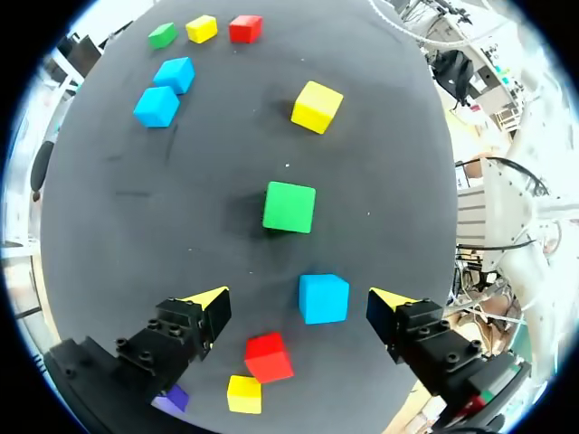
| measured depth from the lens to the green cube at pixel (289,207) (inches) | 4.7 |
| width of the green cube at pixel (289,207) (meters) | 0.031 |
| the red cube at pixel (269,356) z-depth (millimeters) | 112 |
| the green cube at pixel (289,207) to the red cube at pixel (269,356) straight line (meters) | 0.109 |
